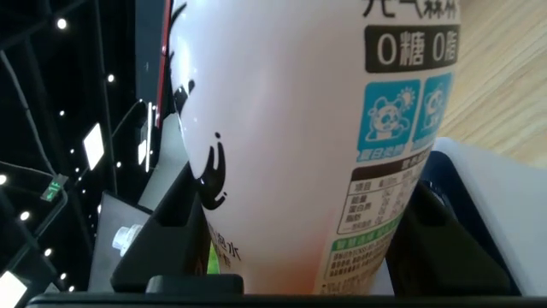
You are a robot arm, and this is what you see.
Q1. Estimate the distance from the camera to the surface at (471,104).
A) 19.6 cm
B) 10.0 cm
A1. A)

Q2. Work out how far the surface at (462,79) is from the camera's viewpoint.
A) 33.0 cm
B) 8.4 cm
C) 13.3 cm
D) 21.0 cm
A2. D)

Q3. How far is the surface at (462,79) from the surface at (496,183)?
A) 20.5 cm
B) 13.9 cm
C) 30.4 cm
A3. B)

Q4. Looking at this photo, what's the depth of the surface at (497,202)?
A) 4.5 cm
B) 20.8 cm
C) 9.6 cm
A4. C)

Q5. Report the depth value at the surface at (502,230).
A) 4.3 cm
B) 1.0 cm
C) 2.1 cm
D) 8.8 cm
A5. D)

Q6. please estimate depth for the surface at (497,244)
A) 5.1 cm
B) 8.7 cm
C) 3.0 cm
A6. B)

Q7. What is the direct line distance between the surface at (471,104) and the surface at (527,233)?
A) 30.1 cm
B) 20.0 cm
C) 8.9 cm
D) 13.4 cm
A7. D)

